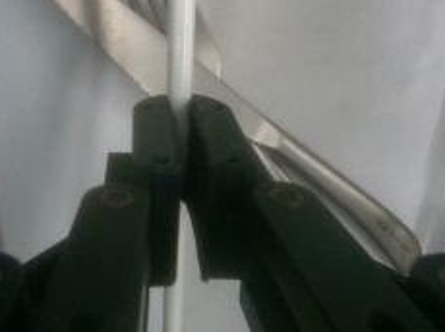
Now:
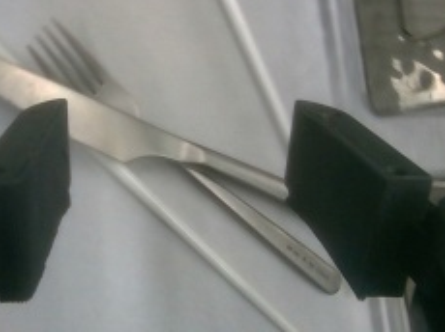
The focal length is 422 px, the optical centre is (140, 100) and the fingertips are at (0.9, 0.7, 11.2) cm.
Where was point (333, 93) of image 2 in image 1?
out of view
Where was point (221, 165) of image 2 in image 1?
[295, 154]
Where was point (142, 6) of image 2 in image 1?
out of view
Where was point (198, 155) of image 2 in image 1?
[274, 138]
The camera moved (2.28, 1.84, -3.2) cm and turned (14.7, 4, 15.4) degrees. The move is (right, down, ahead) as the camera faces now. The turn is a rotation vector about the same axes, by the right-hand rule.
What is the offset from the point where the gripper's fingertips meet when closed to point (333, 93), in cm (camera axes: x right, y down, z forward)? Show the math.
In image 1: out of view, so can't triangulate
Estimated depth: about 23.3 cm
Right of the camera = (x - centre x) * depth / focal length = (333 - 140) * 23.3 / 422 = 10.7 cm
Down from the camera = (y - centre y) * depth / focal length = (93 - 100) * 23.3 / 422 = -0.4 cm
Offset = (right, down, depth) - fingertips = (10.7, -0.4, 23.3) - (0.9, 0.7, 11.2) = (9.8, -1.1, 12.1) cm
Between the fingers? no
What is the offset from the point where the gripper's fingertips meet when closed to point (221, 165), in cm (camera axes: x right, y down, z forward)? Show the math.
In image 1: (295, 154)
Lens distortion: small
Without the rotation = (295, 154) rotated by (-14.7, -4, -15.4) degrees = (294, 224)
Shift in x = 294 - 221 = 73 px
Pixels from centre = 294 - 140 = 154 px
Depth = (focal length * move right - pixels from centre * move ahead) / shift = (422 * 2.28 - 154 * (-3.2)) / 73 = (962.16 - (-492.8)) / 73 = 1454.96 / 73 = 19.9 cm
Right of the camera = (x - centre x) * depth / focal length = (221 - 140) * 19.9 / 422 = 3.8 cm
Down from the camera = (y - centre y) * depth / focal length = (165 - 100) * 19.9 / 422 = 3.1 cm
Offset = (right, down, depth) - fingertips = (3.8, 3.1, 19.9) - (0.9, 0.7, 11.2) = (2.9, 2.4, 8.7) cm
Between the fingers? no
